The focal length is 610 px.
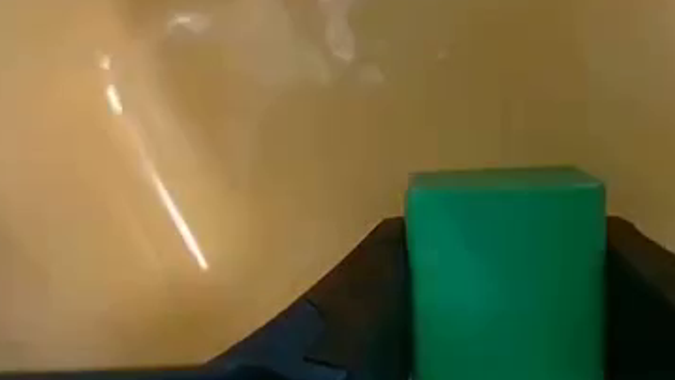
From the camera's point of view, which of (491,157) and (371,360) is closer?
(371,360)

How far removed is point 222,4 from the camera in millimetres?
127

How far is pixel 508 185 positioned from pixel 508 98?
0.031m

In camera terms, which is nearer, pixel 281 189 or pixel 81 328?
pixel 281 189

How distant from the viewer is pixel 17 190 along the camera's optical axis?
0.499 ft

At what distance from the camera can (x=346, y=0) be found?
0.394ft

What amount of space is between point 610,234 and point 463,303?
1.00 inches

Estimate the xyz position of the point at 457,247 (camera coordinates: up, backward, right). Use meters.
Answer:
(-0.009, -0.092, 0.018)

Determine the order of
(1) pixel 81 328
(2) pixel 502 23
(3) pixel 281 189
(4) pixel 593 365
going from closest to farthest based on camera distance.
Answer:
(4) pixel 593 365
(2) pixel 502 23
(3) pixel 281 189
(1) pixel 81 328

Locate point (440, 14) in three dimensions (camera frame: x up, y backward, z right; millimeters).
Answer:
(34, -116, 20)

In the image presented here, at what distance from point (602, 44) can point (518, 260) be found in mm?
49

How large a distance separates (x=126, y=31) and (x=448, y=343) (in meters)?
0.092

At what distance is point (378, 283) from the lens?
0.081 metres

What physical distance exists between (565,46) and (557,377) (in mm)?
61

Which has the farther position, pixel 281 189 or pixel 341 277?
pixel 281 189

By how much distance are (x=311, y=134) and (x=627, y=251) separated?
0.227 ft

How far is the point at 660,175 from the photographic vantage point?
114 mm

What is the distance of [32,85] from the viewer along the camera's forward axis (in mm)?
144

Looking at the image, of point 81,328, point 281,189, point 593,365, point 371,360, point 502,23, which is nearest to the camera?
point 371,360

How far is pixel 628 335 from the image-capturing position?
7.9 cm

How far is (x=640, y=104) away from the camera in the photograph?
0.111 metres

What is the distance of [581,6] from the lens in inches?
4.28

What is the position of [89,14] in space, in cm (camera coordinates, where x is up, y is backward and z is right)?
(3.7, -13.6, -5.1)
